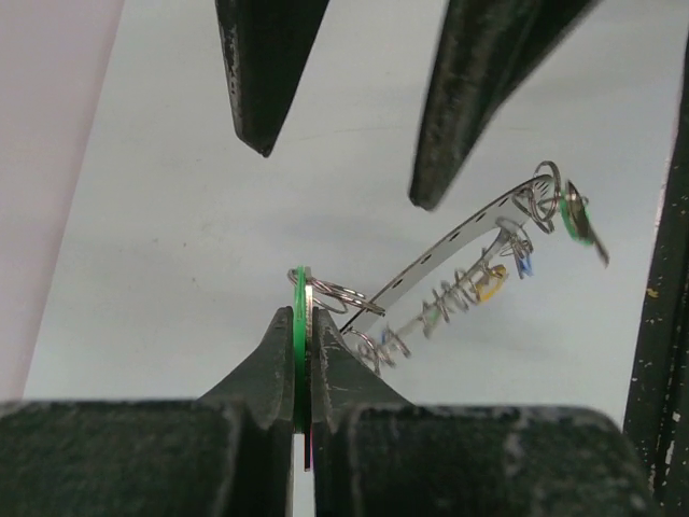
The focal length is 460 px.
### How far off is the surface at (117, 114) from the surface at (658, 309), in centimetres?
66.8

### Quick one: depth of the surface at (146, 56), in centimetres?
63.2

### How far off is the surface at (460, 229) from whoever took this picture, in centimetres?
40.6

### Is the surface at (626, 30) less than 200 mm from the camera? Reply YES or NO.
NO

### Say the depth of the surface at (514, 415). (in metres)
0.035

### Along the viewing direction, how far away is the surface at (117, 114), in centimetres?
63.9

